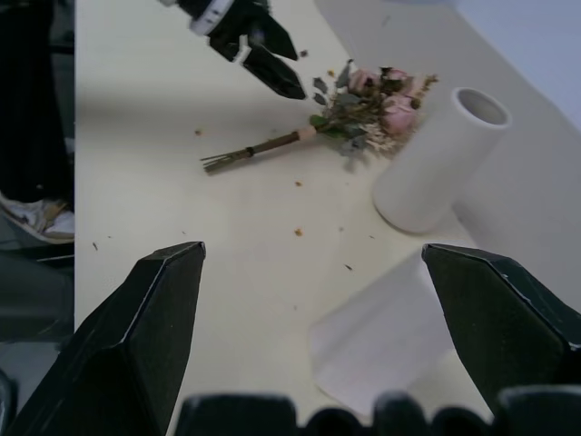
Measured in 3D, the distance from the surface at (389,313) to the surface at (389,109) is 11.5 in.
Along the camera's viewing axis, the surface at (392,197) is 14.5 in out.
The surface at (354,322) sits 8.7 in from the camera.
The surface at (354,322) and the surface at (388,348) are 1.1 in apart.
